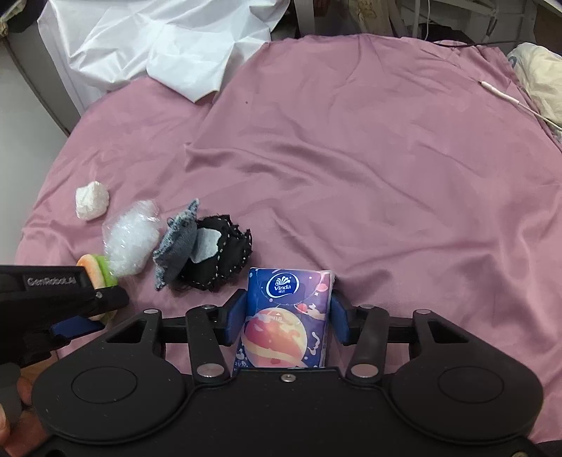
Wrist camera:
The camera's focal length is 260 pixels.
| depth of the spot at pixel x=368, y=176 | 19 cm |
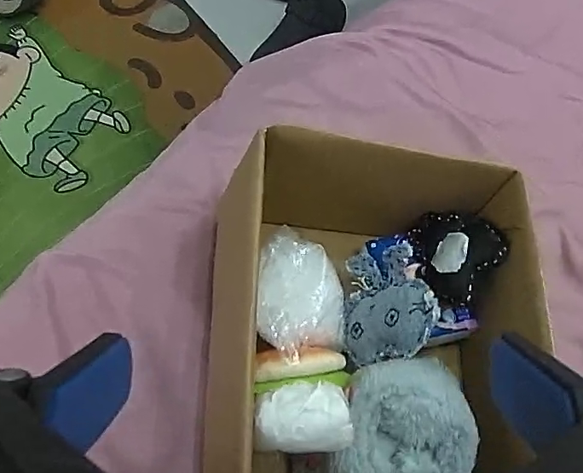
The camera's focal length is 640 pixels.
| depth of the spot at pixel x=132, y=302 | 35 cm |
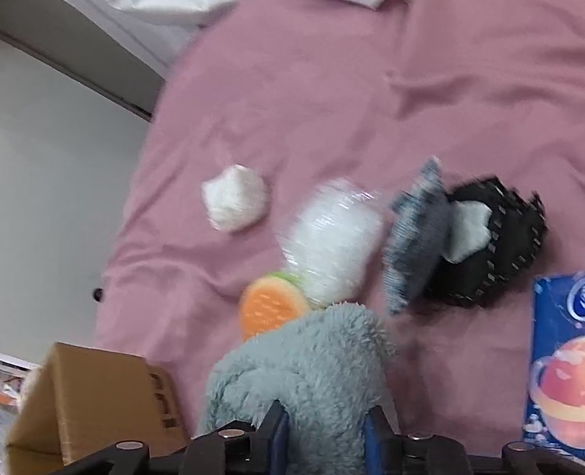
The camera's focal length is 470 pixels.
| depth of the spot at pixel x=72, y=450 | 23 cm |
